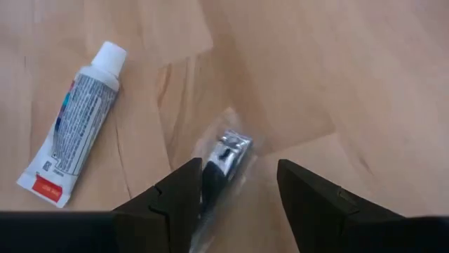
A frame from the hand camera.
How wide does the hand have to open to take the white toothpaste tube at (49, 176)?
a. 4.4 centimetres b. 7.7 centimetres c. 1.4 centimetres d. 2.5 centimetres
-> d.
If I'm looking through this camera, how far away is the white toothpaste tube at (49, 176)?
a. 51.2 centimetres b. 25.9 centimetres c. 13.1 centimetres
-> c.
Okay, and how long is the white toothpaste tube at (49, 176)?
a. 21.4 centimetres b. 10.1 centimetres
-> b.
